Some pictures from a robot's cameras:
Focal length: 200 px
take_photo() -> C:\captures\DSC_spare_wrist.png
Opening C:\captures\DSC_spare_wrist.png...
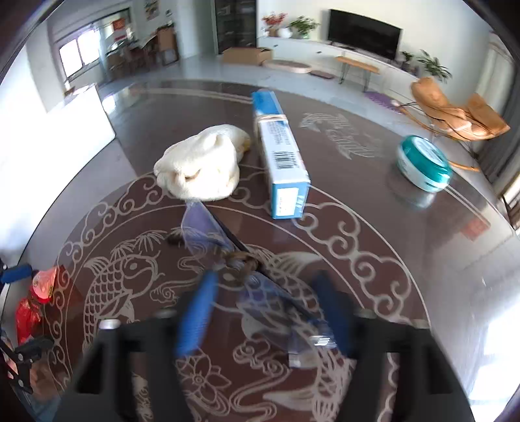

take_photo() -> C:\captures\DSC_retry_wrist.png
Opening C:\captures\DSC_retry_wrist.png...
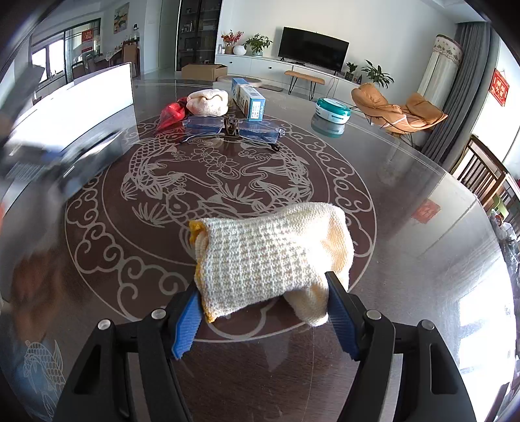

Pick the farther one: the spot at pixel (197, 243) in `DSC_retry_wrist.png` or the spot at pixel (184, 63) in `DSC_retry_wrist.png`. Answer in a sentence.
Checking the spot at pixel (197, 243) in `DSC_retry_wrist.png` against the spot at pixel (184, 63) in `DSC_retry_wrist.png`, the farther from the camera turns out to be the spot at pixel (184, 63) in `DSC_retry_wrist.png`.
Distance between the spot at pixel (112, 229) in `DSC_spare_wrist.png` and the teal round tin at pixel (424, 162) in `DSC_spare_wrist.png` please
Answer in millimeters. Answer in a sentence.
The spot at pixel (112, 229) in `DSC_spare_wrist.png` and the teal round tin at pixel (424, 162) in `DSC_spare_wrist.png` sit about 334 millimetres from each other.
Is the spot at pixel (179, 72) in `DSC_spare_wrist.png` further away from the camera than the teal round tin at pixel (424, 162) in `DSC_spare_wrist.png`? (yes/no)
Yes
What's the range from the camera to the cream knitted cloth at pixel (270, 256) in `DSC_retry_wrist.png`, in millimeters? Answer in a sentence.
The picture puts the cream knitted cloth at pixel (270, 256) in `DSC_retry_wrist.png` at a depth of 101 millimetres.
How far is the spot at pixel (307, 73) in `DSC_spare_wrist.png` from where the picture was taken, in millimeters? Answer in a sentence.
The spot at pixel (307, 73) in `DSC_spare_wrist.png` lies at roughly 1818 millimetres from the camera.
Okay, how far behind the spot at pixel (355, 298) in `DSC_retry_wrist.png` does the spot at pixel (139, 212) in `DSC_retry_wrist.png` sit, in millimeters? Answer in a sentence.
The distance from the camera to the spot at pixel (139, 212) in `DSC_retry_wrist.png` minus the distance to the spot at pixel (355, 298) in `DSC_retry_wrist.png` comes out to 67 millimetres.
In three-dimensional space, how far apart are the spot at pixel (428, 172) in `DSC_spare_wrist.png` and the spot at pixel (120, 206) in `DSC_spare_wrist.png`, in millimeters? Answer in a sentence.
The distance of the spot at pixel (428, 172) in `DSC_spare_wrist.png` from the spot at pixel (120, 206) in `DSC_spare_wrist.png` is about 335 millimetres.
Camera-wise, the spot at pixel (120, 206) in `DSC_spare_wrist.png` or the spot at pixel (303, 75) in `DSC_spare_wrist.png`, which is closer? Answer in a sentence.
The nearer to the camera, of the spot at pixel (120, 206) in `DSC_spare_wrist.png` and the spot at pixel (303, 75) in `DSC_spare_wrist.png`, is the spot at pixel (120, 206) in `DSC_spare_wrist.png`.
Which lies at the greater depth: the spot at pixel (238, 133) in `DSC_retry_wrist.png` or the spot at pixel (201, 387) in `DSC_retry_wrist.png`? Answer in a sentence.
From the camera's viewpoint, the farther of the spot at pixel (238, 133) in `DSC_retry_wrist.png` and the spot at pixel (201, 387) in `DSC_retry_wrist.png` is the spot at pixel (238, 133) in `DSC_retry_wrist.png`.
